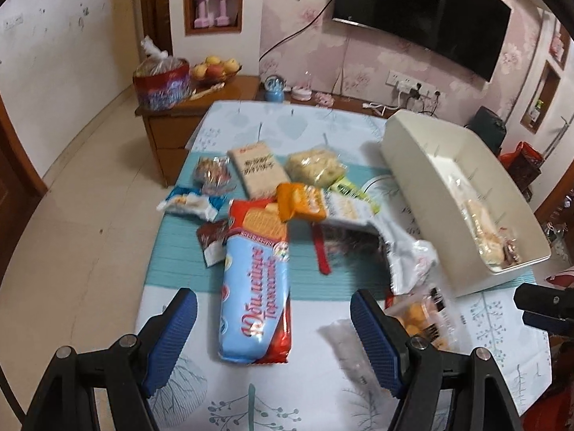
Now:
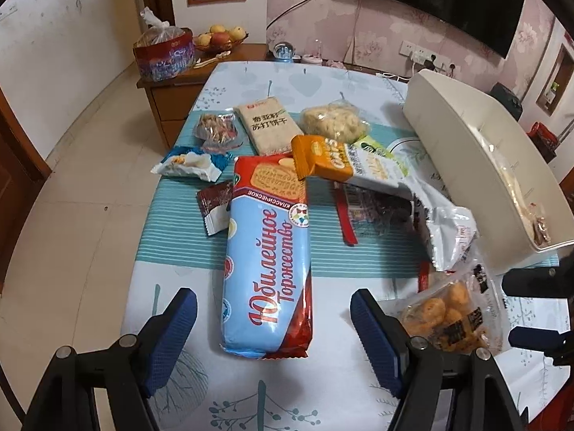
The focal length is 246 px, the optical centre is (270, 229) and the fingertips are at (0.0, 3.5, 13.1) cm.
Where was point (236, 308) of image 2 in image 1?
[231, 323]
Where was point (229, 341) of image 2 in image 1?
[225, 350]
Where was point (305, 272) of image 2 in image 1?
[285, 296]
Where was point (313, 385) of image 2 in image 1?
[294, 387]
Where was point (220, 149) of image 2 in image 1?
[217, 191]
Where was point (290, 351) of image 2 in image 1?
[274, 358]
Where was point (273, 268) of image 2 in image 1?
[260, 293]
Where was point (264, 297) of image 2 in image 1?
[253, 315]
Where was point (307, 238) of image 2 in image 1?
[288, 269]
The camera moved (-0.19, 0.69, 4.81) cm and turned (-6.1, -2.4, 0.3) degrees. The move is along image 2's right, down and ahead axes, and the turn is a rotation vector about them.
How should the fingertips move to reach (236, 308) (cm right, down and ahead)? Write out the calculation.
Match in image 1: (231, 323)
Lens distortion: too large to triangulate
Depth ≈ 14.9 cm
Right of the camera ≈ -2.2 cm
Down from the camera ≈ 5.0 cm
From the fingertips = (right, down, depth) − fingertips = (-2.2, 5.0, 14.9) − (0.0, 3.5, 13.1) = (-2.2, 1.5, 1.8) cm
Between the fingers? no
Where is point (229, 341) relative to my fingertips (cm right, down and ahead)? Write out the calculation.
Match in image 1: (225, 350)
Lens distortion: too large to triangulate
Depth ≈ 14.2 cm
Right of the camera ≈ -2.6 cm
Down from the camera ≈ 7.0 cm
From the fingertips = (right, down, depth) − fingertips = (-2.6, 7.0, 14.2) − (0.0, 3.5, 13.1) = (-2.6, 3.5, 1.1) cm
Between the fingers? no
